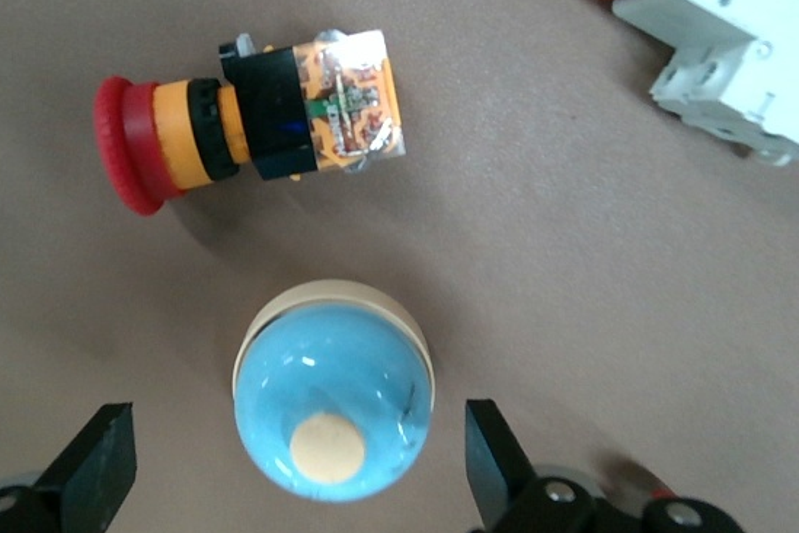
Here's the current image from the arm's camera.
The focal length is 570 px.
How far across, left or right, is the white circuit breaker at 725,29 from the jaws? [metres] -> 0.103 m right.
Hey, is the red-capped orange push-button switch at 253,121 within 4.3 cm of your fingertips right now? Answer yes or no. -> No.
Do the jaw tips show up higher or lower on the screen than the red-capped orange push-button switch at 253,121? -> The jaw tips are lower in the picture.
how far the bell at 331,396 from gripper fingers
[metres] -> The bell at 331,396 is 0.019 m away.
